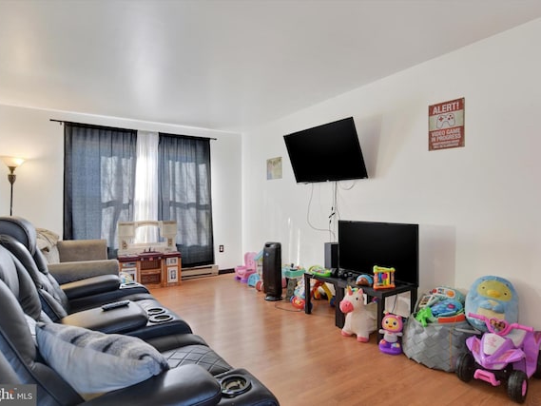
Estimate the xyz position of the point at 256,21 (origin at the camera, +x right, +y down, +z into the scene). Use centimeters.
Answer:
(-10, -128, 234)

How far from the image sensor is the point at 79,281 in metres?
2.74

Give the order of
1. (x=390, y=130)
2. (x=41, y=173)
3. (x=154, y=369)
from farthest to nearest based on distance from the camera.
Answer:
(x=41, y=173)
(x=390, y=130)
(x=154, y=369)

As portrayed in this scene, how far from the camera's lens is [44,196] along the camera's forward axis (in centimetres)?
453

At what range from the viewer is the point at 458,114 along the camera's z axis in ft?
9.06

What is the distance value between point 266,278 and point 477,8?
3.40 metres

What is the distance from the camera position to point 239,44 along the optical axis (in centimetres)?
266

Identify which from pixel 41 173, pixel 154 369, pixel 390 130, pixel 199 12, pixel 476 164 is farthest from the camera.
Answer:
pixel 41 173

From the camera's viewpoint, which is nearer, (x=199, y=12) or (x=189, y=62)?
(x=199, y=12)

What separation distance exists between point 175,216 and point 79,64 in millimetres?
2779

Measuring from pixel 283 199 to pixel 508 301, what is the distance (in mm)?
3111

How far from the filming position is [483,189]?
2597mm

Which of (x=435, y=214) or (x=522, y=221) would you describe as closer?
(x=522, y=221)

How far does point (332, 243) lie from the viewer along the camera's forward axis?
12.1 feet

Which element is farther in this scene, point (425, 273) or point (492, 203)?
point (425, 273)

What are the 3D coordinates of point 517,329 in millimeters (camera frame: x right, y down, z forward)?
(1683, 861, 2230)

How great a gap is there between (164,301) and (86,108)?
2.76 metres

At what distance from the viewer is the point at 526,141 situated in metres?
2.37

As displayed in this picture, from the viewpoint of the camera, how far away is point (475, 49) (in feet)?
8.69

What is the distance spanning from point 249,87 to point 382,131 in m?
1.52

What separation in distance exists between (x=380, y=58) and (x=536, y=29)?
3.57 feet

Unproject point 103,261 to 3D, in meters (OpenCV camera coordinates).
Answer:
(-1.62, 0.57, 3.23)

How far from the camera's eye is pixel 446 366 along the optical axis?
7.66ft
